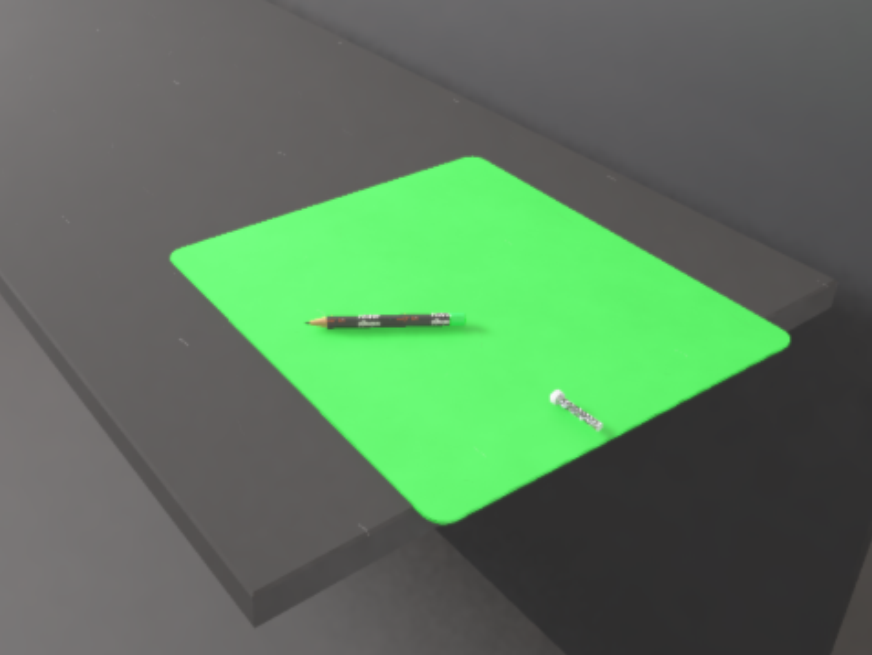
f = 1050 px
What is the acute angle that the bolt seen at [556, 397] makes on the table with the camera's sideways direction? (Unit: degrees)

49 deg

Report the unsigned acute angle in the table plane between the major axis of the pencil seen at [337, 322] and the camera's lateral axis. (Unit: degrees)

6 deg

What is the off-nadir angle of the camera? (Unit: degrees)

55 deg

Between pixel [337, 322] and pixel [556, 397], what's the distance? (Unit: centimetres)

16.5 cm

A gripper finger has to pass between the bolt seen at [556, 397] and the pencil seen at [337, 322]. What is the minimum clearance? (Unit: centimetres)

9.6 cm

